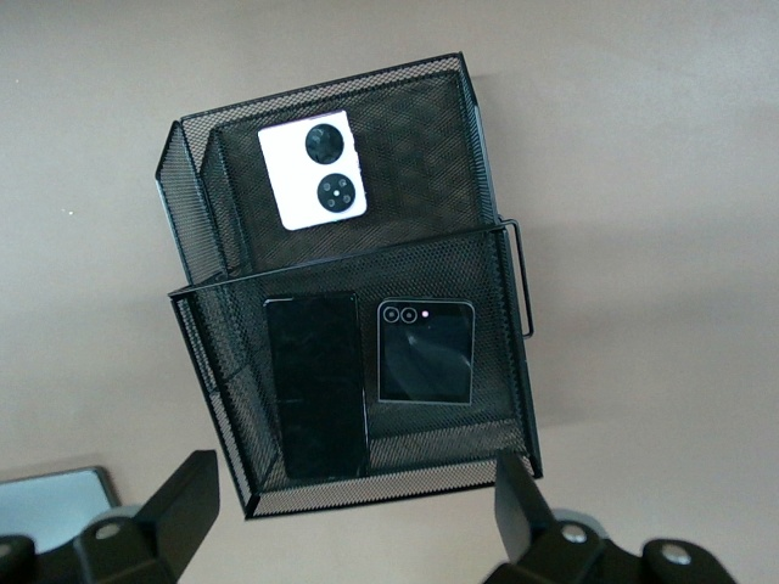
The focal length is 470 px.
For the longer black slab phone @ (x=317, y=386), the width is 7.2cm.
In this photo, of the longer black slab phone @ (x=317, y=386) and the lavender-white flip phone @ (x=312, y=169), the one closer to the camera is the longer black slab phone.
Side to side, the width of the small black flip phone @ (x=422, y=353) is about 7.0cm.
